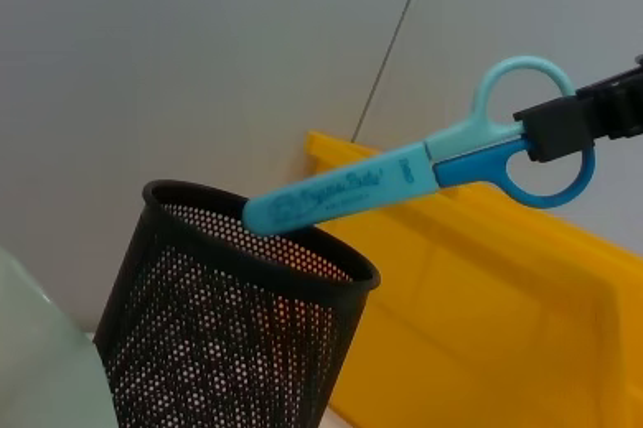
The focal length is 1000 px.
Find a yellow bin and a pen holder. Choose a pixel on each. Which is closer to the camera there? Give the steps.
Yellow bin: at (521, 346), depth ≈ 41.5 cm
Pen holder: at (228, 326), depth ≈ 29.4 cm
Comparison: 29.4 < 41.5
Answer: pen holder
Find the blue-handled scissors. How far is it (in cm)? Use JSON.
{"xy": [474, 150], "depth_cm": 32.1}
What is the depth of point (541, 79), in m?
0.64
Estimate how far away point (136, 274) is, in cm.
31.0
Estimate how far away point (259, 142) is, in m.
0.51
